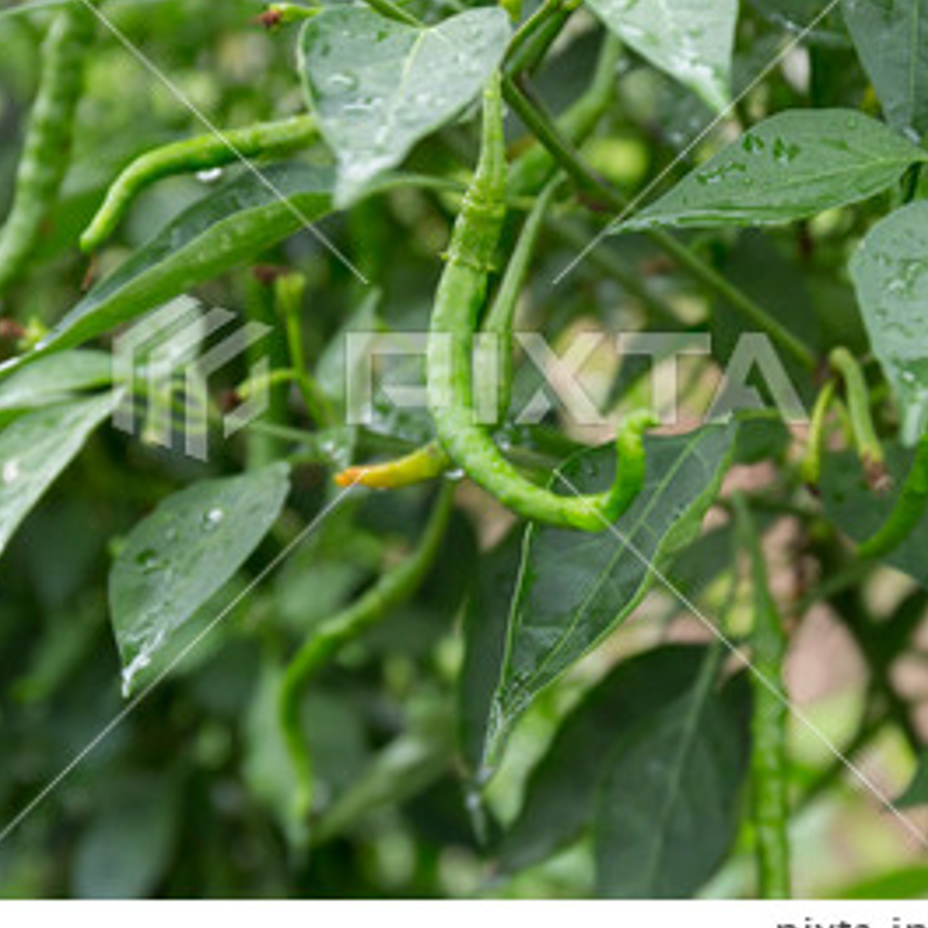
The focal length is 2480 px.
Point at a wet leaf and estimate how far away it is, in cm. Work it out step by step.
Position in the image: (600, 565)
Edge pixels: (488, 765), (709, 425)
Apparent size = sqrt((709 - 488)**2 + (765 - 425)**2) = 406 px
Real size ~ 8.9 cm
Depth = focal length * real size / apparent size = 2480 * 8.9 / 406 = 54.4 cm
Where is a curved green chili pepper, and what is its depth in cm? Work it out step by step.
Position in the image: (464, 348)
Edge pixels: (488, 85), (551, 523)
Apparent size = sqrt((551 - 488)**2 + (523 - 85)**2) = 443 px
Real size ~ 9.4 cm
Depth = focal length * real size / apparent size = 2480 * 9.4 / 443 = 52.6 cm
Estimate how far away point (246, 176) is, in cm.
59.6
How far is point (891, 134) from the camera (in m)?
0.54
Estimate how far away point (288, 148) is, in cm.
59.3
